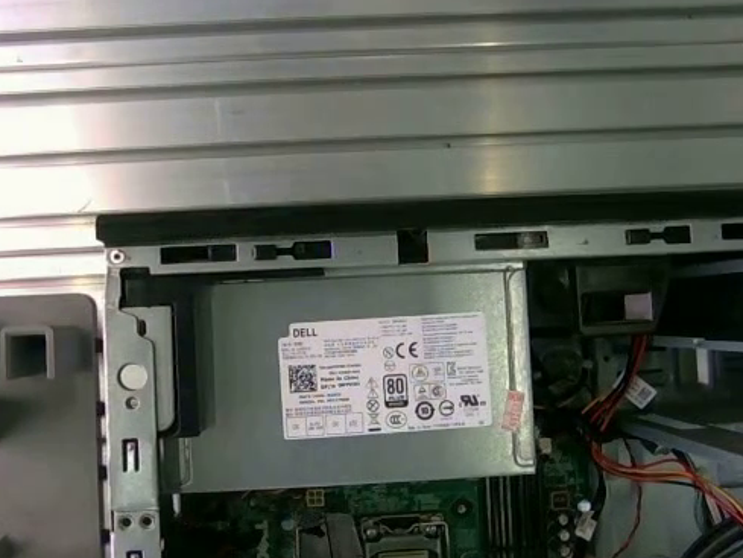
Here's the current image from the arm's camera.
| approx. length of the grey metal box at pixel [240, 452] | 12.1 cm |
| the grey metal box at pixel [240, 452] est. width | 7.6 cm |
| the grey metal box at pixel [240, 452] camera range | 21.9 cm |
